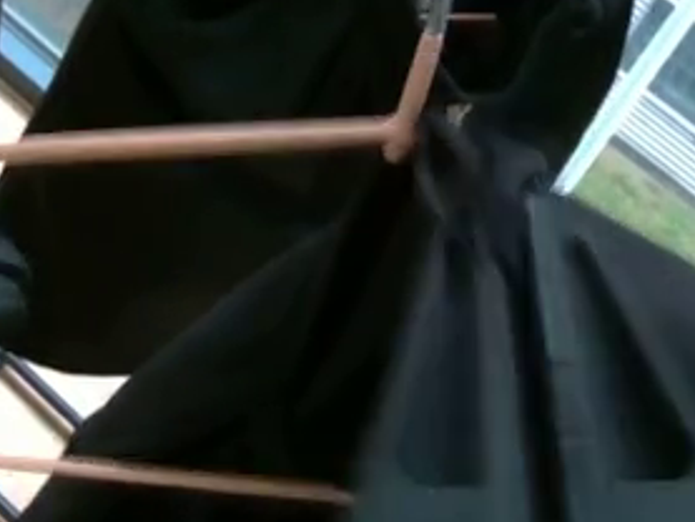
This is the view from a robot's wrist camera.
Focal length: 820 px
The estimated depth of the spot at pixel 337,96 from the camera is 0.487m.
The distance between the lens and the spot at pixel 16,415 is 1.250m.
The spot at pixel 184,11 sits 0.504m from the camera.
